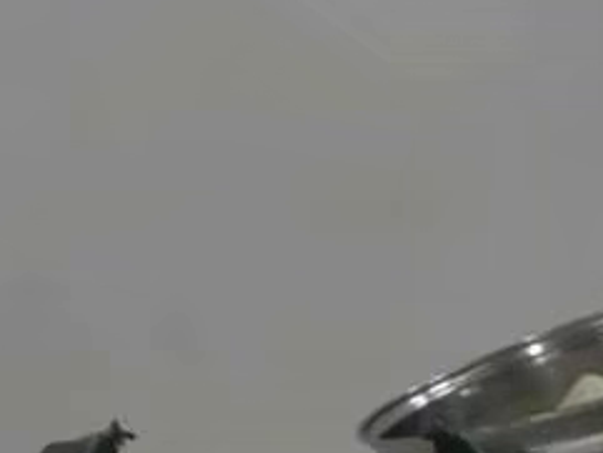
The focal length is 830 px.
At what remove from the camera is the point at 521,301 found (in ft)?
2.669

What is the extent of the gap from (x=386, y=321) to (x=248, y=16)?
1.040 ft

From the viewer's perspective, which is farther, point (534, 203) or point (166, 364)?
point (534, 203)

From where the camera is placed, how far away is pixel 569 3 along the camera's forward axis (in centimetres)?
89.6

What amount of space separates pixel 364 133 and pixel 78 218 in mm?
283

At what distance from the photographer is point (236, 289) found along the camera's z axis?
738 mm

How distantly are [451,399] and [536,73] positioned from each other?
1.593ft

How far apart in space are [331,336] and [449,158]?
0.214 m

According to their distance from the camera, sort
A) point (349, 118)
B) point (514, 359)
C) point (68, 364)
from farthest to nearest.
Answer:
1. point (349, 118)
2. point (68, 364)
3. point (514, 359)

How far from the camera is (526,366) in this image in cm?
50.7

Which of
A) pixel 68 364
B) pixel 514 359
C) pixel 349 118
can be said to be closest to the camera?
pixel 514 359

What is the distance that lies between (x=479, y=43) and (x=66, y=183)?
437 millimetres

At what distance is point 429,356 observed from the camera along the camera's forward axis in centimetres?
77.7

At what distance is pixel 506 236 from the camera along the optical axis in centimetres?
82.3

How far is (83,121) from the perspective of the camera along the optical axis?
0.727 metres

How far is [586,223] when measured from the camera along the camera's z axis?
0.850m

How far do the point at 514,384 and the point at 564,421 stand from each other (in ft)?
0.716

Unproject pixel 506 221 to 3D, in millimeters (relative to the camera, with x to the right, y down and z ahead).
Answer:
(199, -4, 826)

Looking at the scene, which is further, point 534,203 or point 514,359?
point 534,203

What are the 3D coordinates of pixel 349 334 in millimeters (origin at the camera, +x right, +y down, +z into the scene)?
(42, 99, 760)

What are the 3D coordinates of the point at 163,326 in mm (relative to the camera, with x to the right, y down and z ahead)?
(-122, 88, 714)

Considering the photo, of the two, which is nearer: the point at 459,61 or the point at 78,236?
the point at 78,236

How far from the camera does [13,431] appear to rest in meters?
0.660
